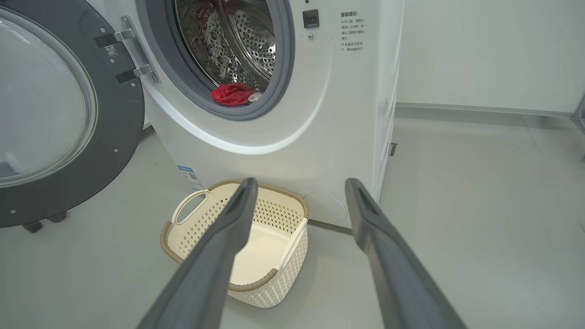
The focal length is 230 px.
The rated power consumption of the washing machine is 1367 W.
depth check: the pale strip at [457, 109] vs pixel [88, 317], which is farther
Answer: Of the pale strip at [457, 109] and pixel [88, 317], the more remote from the camera is the pale strip at [457, 109].
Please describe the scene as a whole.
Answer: A white front-loading machine stands on a pale grey floor with its round door swung open to the left and red fabric at the opening of its metal drum. An empty cream basket with a brown rim sits in front of it. Two dark gripper fingers extend into view from the bottom, and a pale wall is visible at the upper right.
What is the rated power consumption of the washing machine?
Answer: The rated power consumption of the washing machine is 1367 W.
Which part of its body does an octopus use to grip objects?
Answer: An octopus grips objects with the suckers on its arms.
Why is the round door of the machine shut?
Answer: It is not shut; it is open.
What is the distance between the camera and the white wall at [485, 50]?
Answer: From the lens, the white wall at [485, 50] is about 68.0 cm away.
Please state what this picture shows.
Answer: The picture shows an open front-loading washing machine with a basket on the floor before it, seen from behind two gripper fingers.
